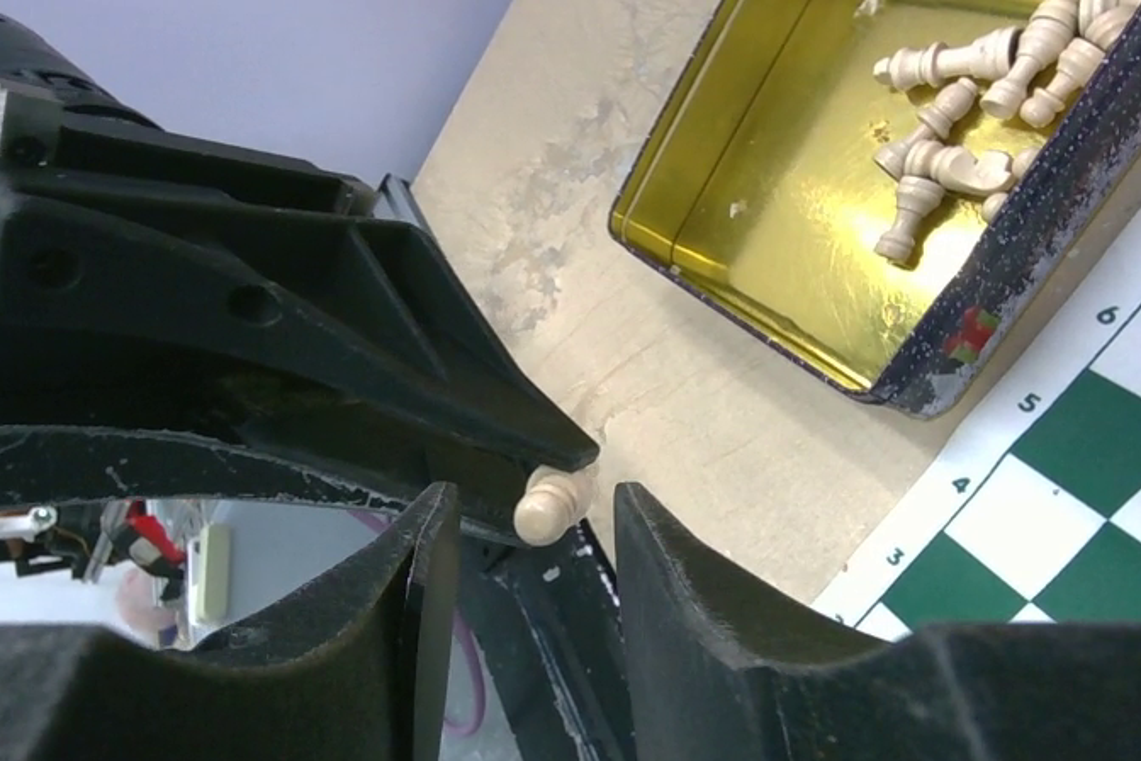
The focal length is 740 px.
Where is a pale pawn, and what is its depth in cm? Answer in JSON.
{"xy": [922, 67], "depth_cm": 28.8}
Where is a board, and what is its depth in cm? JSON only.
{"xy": [1072, 517], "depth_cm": 24.2}
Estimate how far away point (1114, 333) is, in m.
0.24
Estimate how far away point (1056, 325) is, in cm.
25.5
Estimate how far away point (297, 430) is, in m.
0.17
